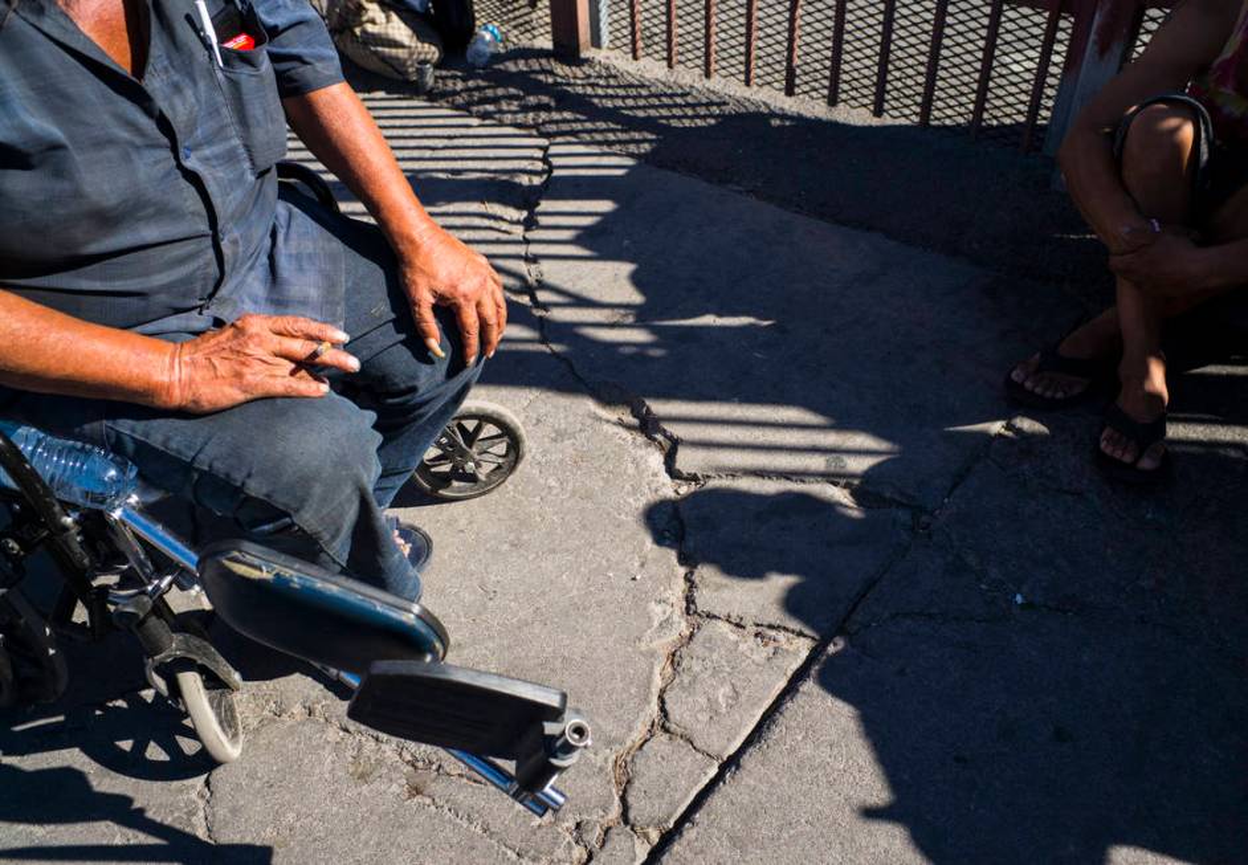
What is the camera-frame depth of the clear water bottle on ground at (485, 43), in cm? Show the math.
Edge pixels: (484, 23), (484, 67)
True size across the view ≈ 21.4 cm
Size in pixels = 67 − 23 = 44 px
Focal length ≈ 1040 px
Depth = focal length × true size ÷ size in pixels = 1040 × 21.4 ÷ 44 = 505.8 cm
